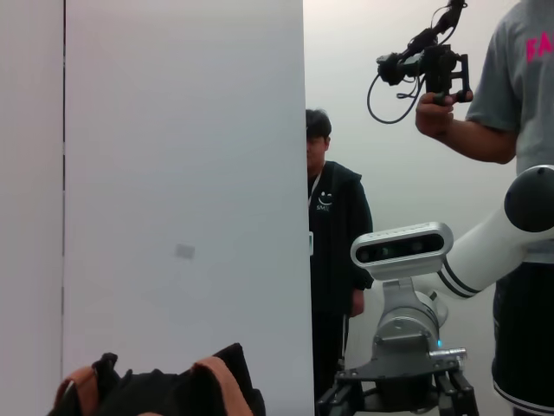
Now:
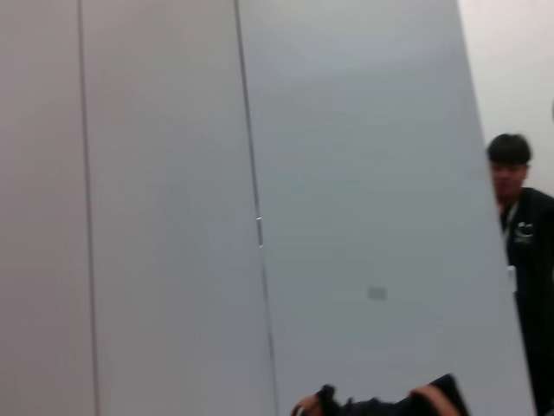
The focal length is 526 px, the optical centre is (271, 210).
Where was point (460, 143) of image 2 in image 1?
[281, 110]
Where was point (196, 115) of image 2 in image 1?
out of view
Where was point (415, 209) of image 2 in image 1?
[232, 170]
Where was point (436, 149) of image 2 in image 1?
[259, 113]
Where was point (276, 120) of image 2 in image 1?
[94, 52]
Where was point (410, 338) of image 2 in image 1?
[213, 296]
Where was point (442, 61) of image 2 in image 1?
[274, 24]
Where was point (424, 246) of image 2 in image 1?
[237, 208]
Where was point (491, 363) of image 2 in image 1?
[284, 322]
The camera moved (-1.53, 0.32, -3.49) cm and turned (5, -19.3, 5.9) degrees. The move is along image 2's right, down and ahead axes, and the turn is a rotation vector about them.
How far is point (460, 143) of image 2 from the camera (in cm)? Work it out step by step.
In image 1: (281, 110)
Lens distortion: small
Without the rotation = (281, 110) rotated by (-5, 19.3, -5.9) degrees = (456, 142)
Shift in x = 456 − 460 = -4 px, too small to triangulate
Depth ≈ 96.5 cm
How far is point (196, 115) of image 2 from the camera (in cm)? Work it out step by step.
In image 1: out of view, so can't triangulate
Depth ≈ 95.3 cm
